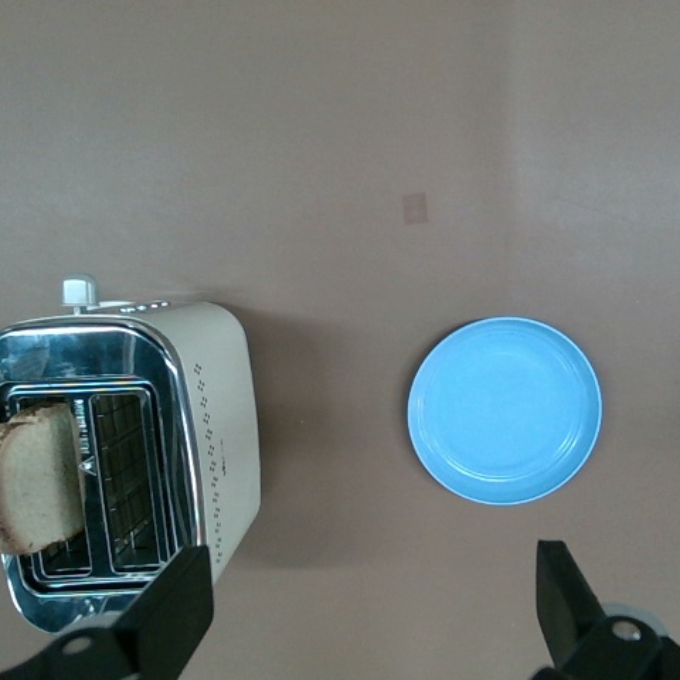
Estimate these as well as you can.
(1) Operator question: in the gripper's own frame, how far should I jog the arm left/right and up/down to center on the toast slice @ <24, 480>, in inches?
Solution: You'd move 10.1 inches to the left and 1.9 inches down.
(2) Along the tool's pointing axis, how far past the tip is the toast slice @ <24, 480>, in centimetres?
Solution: 20.5 centimetres along the approach axis.
